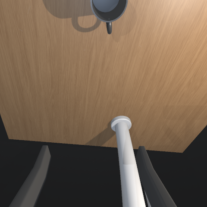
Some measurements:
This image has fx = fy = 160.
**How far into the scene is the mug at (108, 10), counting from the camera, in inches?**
16.3 inches.

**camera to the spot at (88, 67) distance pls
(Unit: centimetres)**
52.0 centimetres.

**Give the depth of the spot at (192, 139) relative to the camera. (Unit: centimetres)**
80.4 centimetres.

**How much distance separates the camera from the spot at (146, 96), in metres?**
0.613 metres.

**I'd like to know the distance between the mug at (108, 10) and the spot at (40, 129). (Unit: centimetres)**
56.2 centimetres.

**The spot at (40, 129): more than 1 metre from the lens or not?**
No.

